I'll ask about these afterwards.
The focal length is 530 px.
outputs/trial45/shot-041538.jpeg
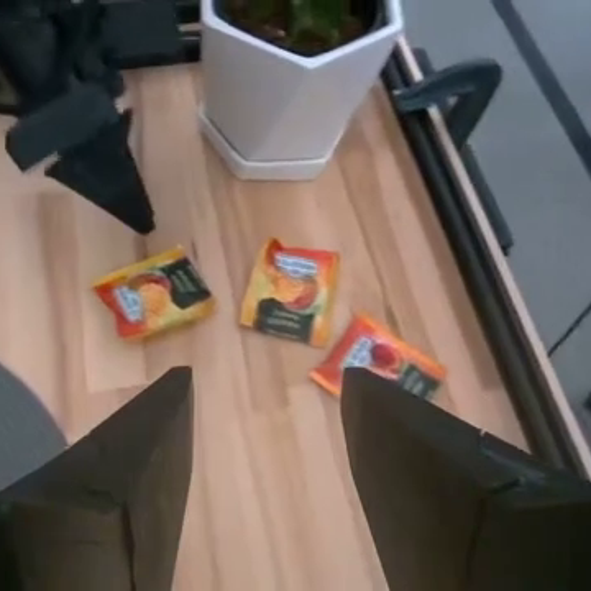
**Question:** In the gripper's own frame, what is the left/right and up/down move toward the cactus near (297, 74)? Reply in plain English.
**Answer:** Translate 3.6 centimeters to the right and 7.0 centimeters up.

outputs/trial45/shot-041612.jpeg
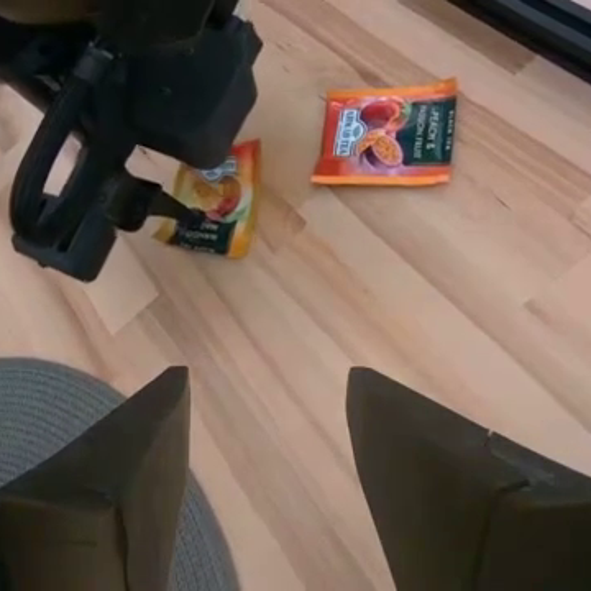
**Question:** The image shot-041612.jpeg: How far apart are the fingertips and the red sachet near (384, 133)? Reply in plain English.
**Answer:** I'd put it at 24.0 centimeters.

